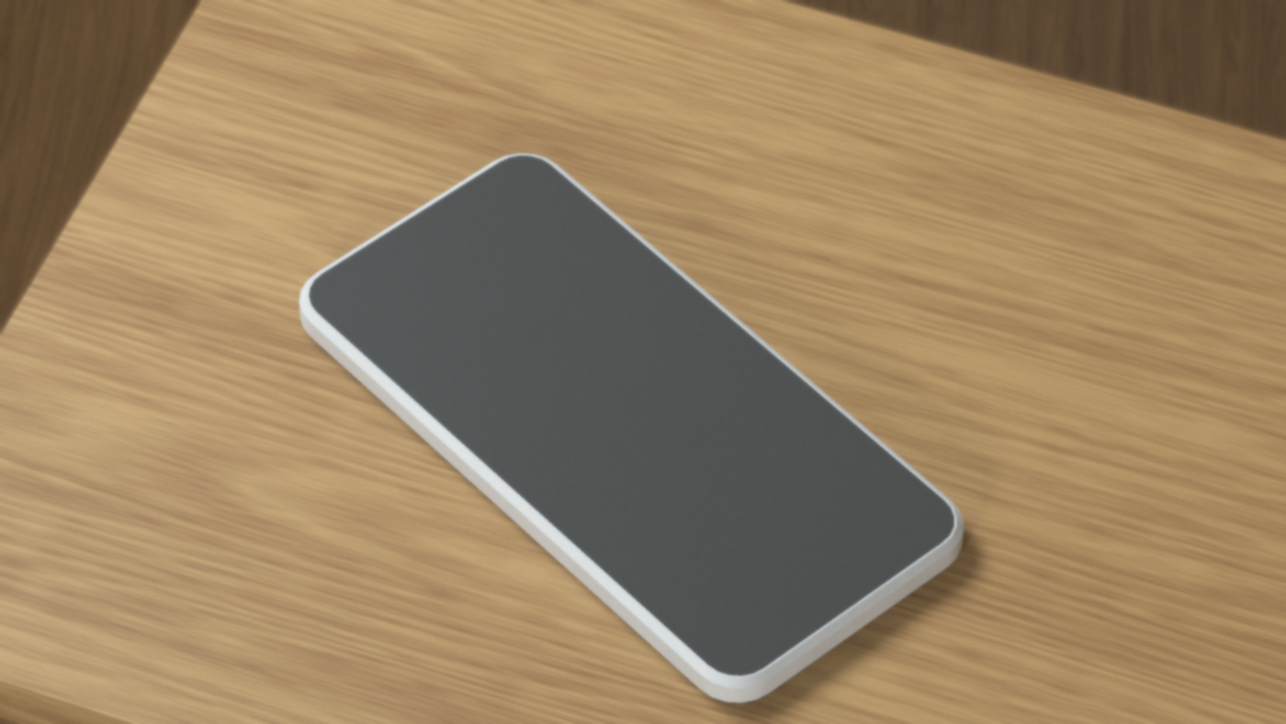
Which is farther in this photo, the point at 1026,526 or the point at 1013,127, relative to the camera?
the point at 1013,127

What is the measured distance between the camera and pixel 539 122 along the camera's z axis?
1.266m

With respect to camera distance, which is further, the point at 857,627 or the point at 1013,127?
the point at 1013,127

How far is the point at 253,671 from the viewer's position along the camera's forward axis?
3.810 feet

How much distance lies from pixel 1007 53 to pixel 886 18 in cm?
7.8

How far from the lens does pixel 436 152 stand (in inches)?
49.60

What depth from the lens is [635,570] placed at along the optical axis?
3.840 ft

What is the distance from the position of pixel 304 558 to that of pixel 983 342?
6.39 inches

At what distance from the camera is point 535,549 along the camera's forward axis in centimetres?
118.4

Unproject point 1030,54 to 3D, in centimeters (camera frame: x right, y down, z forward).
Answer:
(23.7, -18.8, 334.8)

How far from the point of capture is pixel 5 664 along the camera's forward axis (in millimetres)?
1161

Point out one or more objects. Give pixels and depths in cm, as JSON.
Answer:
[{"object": "phone", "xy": [632, 425], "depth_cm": 119.6}]

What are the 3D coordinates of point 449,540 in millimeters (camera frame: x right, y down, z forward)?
(-42, 39, 1185)

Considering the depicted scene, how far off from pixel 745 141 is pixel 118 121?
2.065 metres

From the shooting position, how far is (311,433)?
1.204 m

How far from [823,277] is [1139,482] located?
0.296ft

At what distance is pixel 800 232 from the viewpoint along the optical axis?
1.245m

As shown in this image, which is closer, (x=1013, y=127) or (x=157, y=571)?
(x=157, y=571)
